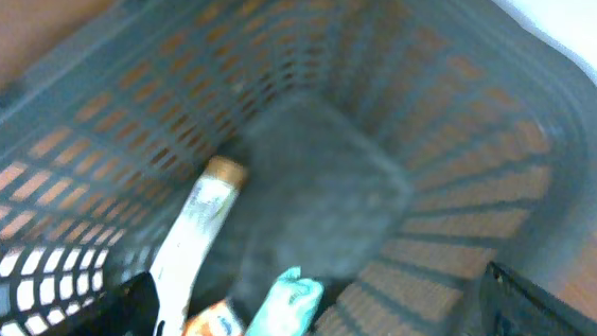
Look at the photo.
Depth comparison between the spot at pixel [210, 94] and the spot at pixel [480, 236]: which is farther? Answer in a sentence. The spot at pixel [210, 94], it's more distant.
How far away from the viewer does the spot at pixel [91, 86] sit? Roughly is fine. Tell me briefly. Looks like 9 inches.
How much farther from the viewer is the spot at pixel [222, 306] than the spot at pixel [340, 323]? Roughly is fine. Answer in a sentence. Depth difference is 2 inches.
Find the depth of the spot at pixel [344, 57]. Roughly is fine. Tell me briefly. 14 inches, roughly.
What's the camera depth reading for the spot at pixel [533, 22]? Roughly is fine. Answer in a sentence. It's 20 inches away.
